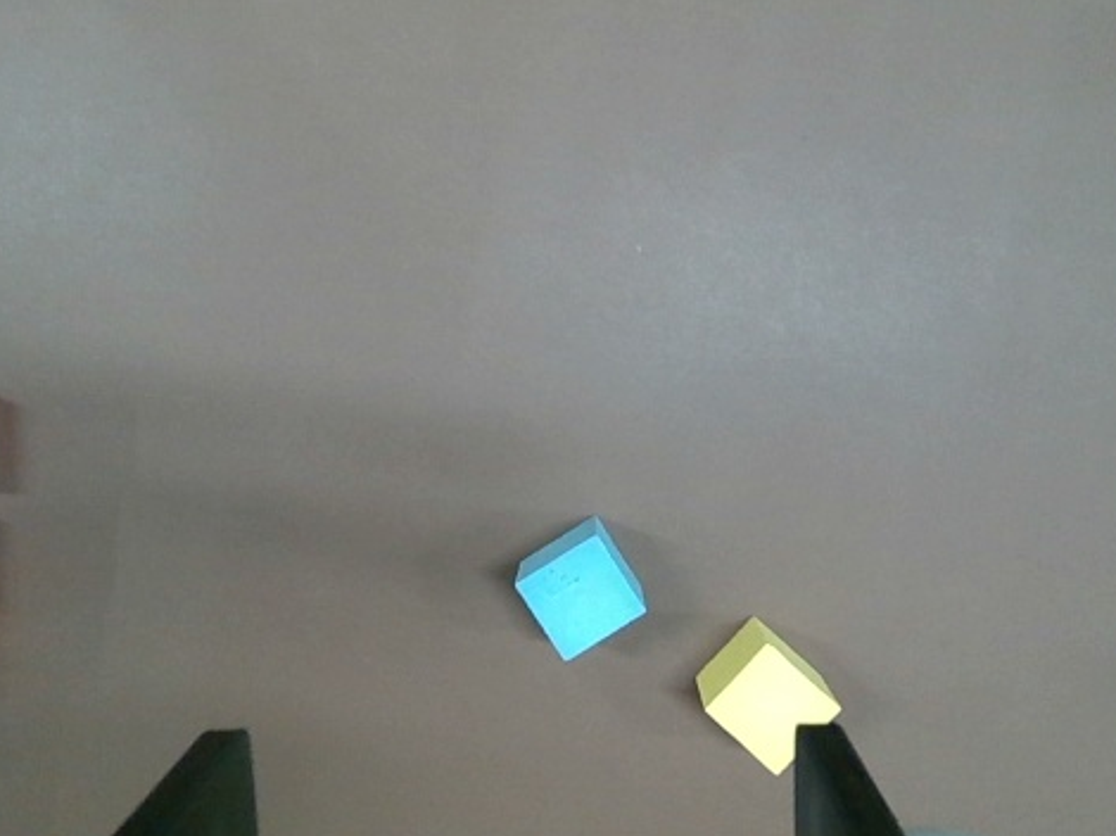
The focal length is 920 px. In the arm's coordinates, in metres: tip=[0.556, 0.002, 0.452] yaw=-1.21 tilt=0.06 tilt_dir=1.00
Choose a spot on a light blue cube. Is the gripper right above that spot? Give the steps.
Light blue cube: at (578, 587)
Where the gripper would land: (588, 444)
Offset right in the image ≈ -0.005 m
Offset up in the image ≈ -0.082 m
Image right, in the arm's axes = (cos(yaw), sin(yaw)) = (cos(-1.21), sin(-1.21)) = (0.353, -0.936)
Image up, in the arm's axes = (-sin(yaw), cos(yaw)) = (0.936, 0.353)
Move = offset right * image right + offset up * image up = -0.005 * (0.353, -0.936) + (-0.082) * (0.936, 0.353) = (-0.079, -0.024) m
New position = tip + move = (0.556, 0.002) + (-0.079, -0.024) = (0.477, -0.022) m
Distance to move = sqrt((-0.079)^2 + (-0.024)^2) = 0.083 m
Lined up (within 0.02 m)? 0.083 >= 0.02, so no
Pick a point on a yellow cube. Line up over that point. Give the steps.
Yellow cube: at (758, 689)
Where the gripper would land: (588, 444)
Offset right in the image ≈ 0.105 m
Offset up in the image ≈ -0.147 m
Image right, in the arm's axes = (cos(yaw), sin(yaw)) = (cos(-1.21), sin(-1.21)) = (0.353, -0.936)
Image up, in the arm's axes = (-sin(yaw), cos(yaw)) = (0.936, 0.353)
Move = offset right * image right + offset up * image up = 0.105 * (0.353, -0.936) + (-0.147) * (0.936, 0.353) = (-0.101, -0.150) m
New position = tip + move = (0.556, 0.002) + (-0.101, -0.150) = (0.455, -0.148) m
Distance to move = sqrt((-0.101)^2 + (-0.150)^2) = 0.181 m
Lined up to begin with (within 0.02 m)? 0.181 >= 0.02, so no
